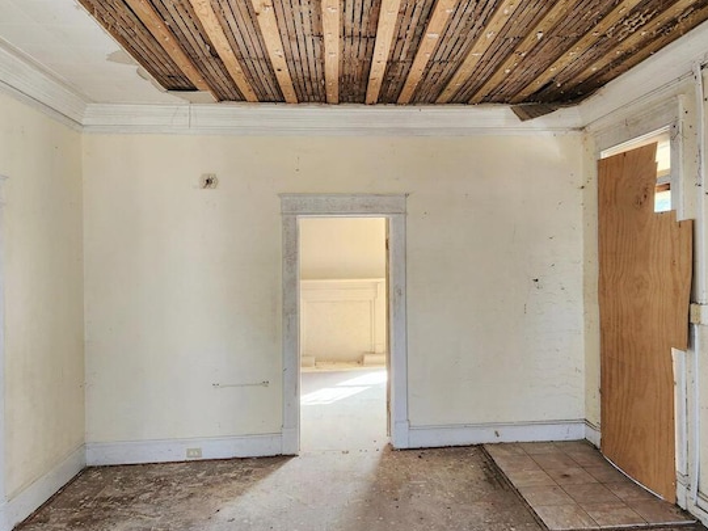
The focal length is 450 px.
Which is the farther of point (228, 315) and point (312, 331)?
point (312, 331)

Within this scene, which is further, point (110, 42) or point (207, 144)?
point (207, 144)

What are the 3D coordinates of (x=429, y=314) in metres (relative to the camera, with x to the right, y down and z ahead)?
(0.61, 0.39, 3.53)

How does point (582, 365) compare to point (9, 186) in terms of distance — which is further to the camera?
point (582, 365)

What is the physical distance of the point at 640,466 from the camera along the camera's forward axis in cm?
281

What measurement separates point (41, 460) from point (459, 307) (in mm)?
3007

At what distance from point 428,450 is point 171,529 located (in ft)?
6.06

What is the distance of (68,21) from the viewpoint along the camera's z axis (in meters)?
2.24

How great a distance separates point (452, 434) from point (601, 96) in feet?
9.19

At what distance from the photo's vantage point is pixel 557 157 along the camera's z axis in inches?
139

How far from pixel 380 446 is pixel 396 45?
9.56ft

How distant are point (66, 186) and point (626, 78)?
388 centimetres

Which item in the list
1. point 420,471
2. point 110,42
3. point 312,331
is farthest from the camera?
point 312,331

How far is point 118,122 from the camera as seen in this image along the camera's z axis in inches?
134

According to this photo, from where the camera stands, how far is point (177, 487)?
3062 mm

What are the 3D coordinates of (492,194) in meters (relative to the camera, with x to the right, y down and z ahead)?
(1.12, -0.57, 3.52)

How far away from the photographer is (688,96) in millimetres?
2463

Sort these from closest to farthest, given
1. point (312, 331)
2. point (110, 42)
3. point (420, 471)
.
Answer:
point (110, 42), point (420, 471), point (312, 331)

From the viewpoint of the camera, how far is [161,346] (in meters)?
3.47

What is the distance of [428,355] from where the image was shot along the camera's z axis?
3.53m

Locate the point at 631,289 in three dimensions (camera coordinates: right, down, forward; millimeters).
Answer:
(1876, 160, 2913)

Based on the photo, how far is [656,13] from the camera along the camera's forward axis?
2.11m

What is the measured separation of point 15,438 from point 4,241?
1130mm
